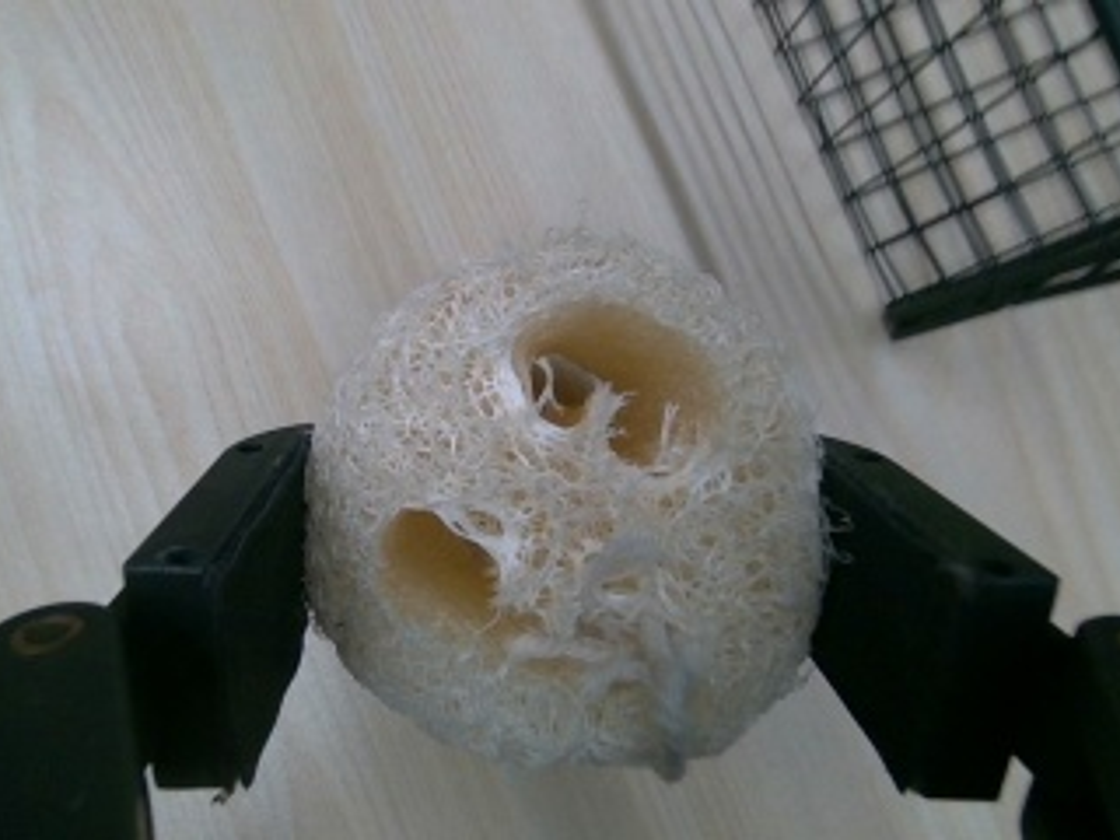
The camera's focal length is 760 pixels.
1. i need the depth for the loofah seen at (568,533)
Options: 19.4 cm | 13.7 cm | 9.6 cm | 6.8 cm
6.8 cm
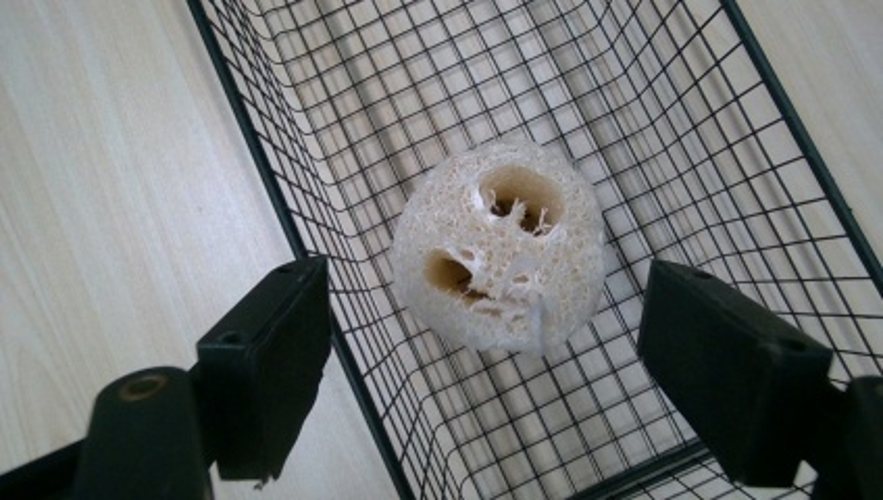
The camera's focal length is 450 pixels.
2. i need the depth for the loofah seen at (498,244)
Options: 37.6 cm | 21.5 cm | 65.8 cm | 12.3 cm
12.3 cm
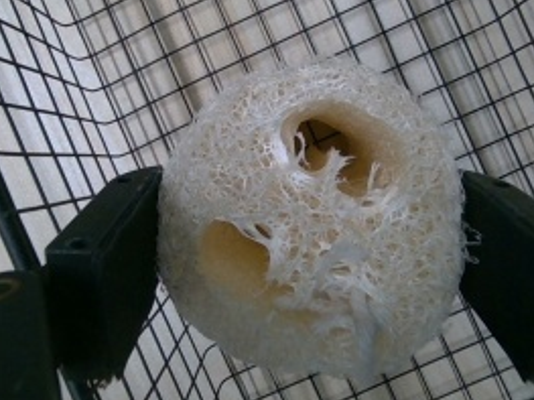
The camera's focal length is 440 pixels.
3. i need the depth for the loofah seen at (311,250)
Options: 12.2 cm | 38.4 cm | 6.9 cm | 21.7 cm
6.9 cm
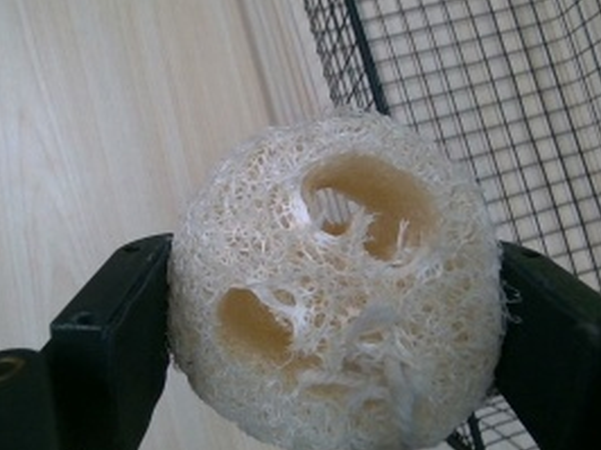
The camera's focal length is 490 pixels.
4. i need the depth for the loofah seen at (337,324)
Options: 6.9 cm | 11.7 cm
6.9 cm
